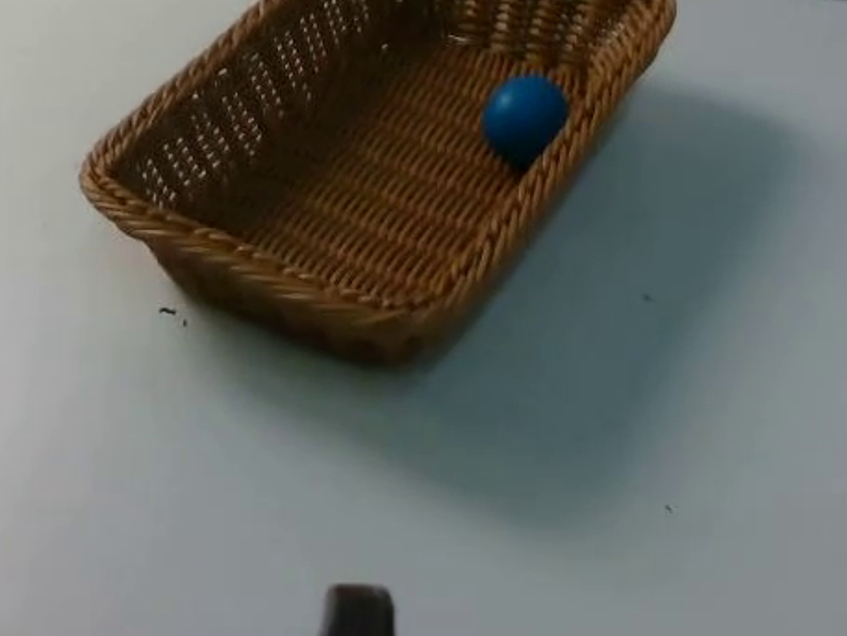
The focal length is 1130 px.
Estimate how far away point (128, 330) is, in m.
0.531
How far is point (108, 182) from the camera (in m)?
0.503
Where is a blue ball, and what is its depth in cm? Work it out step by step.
Position in the image: (527, 108)
Opposite edges: (495, 149), (551, 82)
Span in the image = √((551 − 495)² + (149 − 82)²) = 87 px
Actual span ≈ 4.2 cm
Distance = focal length × actual span ÷ span in the image = 1130 × 4.2 ÷ 87 = 54.6 cm
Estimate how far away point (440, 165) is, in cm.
58.9
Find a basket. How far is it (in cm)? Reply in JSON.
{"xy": [312, 182], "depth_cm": 58.3}
